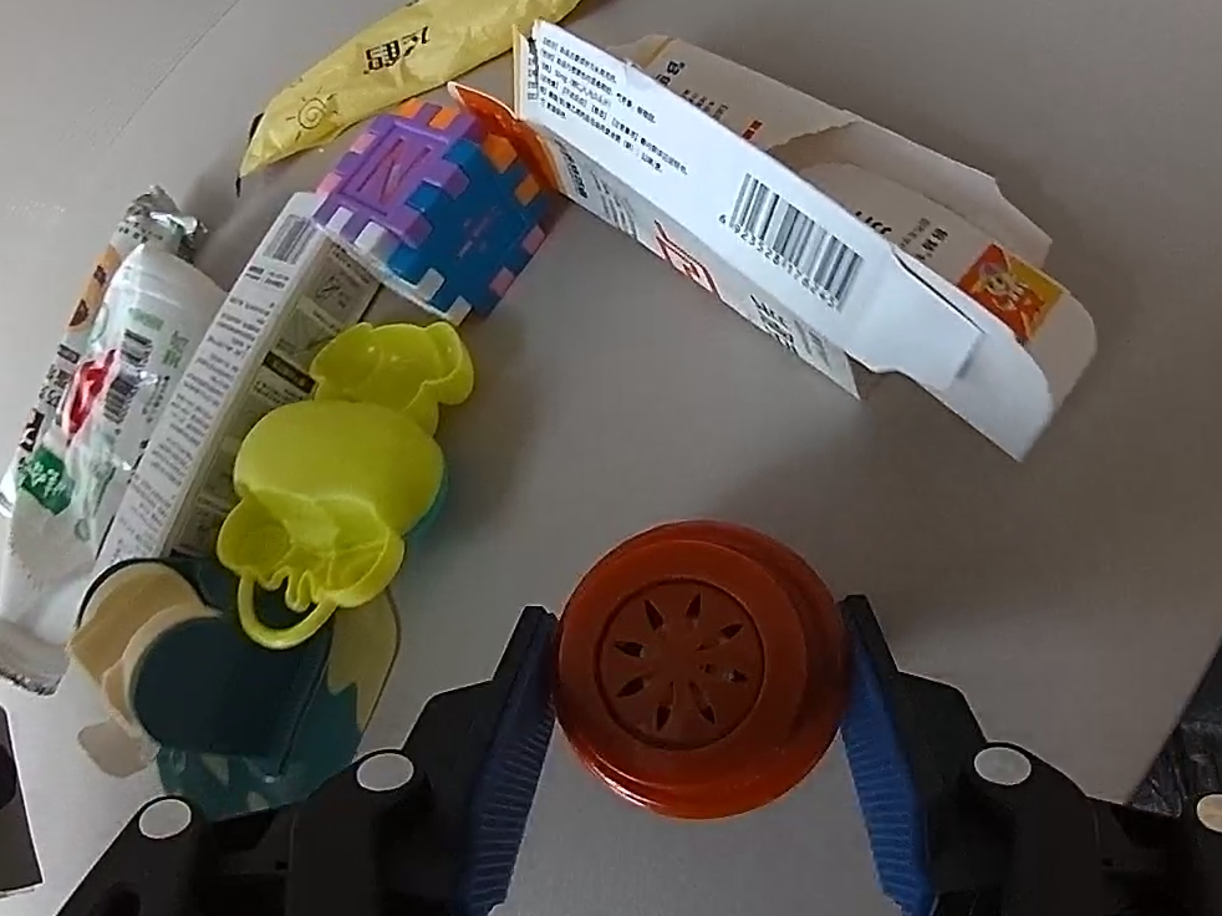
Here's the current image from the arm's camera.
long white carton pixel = (770,220)
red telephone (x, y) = Not visible
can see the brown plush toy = No
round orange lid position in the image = (702,681)
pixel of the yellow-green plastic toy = (335,482)
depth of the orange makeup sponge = Not found
